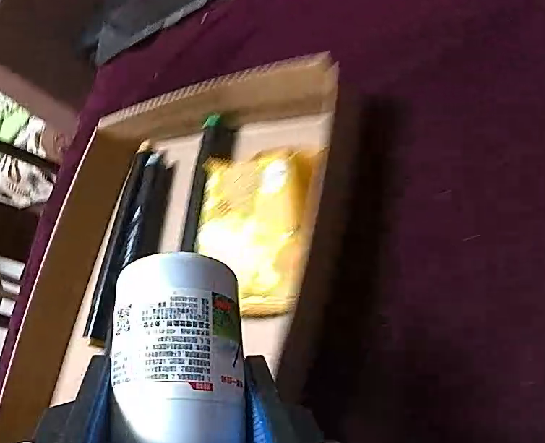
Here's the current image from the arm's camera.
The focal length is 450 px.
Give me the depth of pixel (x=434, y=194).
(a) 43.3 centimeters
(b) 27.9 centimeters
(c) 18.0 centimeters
(c) 18.0 centimeters

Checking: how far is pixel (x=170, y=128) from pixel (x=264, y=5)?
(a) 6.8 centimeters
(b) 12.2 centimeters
(b) 12.2 centimeters

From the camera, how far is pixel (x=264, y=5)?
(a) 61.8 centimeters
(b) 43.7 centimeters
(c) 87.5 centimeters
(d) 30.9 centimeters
(d) 30.9 centimeters

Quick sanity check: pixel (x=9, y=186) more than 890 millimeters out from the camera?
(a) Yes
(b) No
(a) Yes

